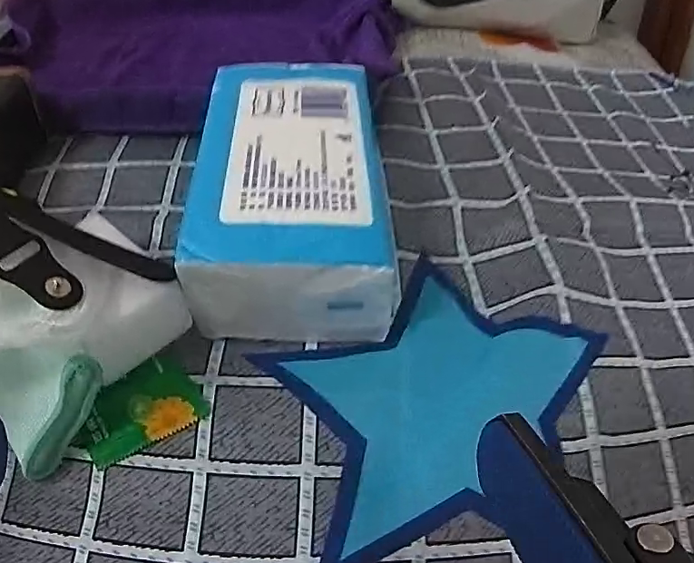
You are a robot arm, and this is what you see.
Input: How far into the scene is the spot at 491,562, counting from the camera?
A) 19.2 cm B) 11.1 cm
Output: A
Input: How far into the scene is the spot at 92,56, counting from the camera?
A) 148.8 cm B) 42.5 cm C) 278.4 cm D) 79.5 cm
Output: B
Input: How far into the scene is the spot at 484,64, counting from the camera?
A) 44.4 cm B) 14.9 cm C) 8.6 cm D) 25.7 cm
Output: A
